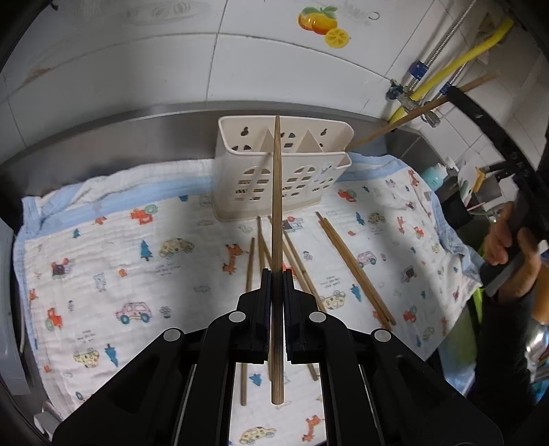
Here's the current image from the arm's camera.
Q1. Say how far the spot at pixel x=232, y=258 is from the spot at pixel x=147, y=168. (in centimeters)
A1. about 19.3 cm

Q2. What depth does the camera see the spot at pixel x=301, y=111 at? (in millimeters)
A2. about 327 mm

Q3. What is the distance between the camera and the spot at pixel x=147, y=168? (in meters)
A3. about 0.277 m

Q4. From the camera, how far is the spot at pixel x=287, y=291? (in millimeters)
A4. about 100 mm

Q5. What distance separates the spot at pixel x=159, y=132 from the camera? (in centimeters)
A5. about 24.9 cm

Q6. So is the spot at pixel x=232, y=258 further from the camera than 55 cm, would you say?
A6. no

